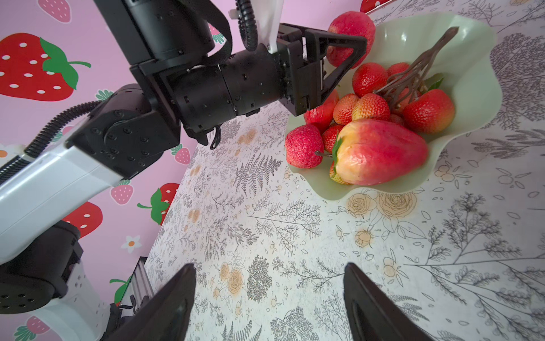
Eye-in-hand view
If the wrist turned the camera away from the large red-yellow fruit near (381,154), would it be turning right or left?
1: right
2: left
2: left
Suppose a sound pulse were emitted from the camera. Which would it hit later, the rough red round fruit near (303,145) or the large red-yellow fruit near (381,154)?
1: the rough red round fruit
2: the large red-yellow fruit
1: the rough red round fruit
